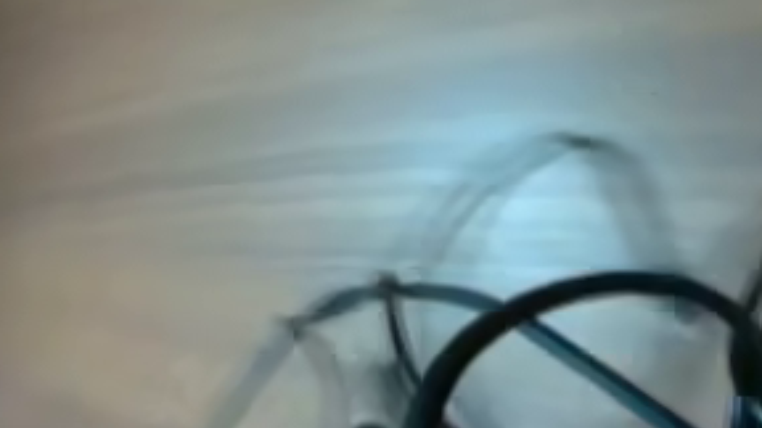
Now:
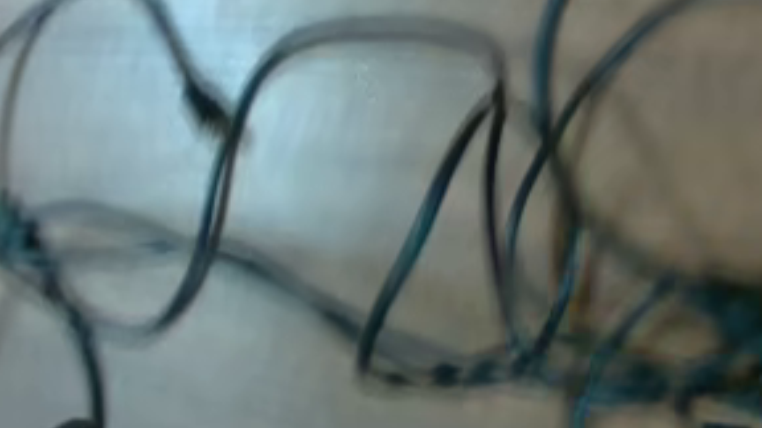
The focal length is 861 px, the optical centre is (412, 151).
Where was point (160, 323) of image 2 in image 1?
out of view
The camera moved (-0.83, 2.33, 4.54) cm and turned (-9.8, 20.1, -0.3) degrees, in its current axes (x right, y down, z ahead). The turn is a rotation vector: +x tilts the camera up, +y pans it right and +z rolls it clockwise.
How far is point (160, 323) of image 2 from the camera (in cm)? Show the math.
Same point in image 1: out of view, so can't triangulate
Depth ≈ 30.8 cm
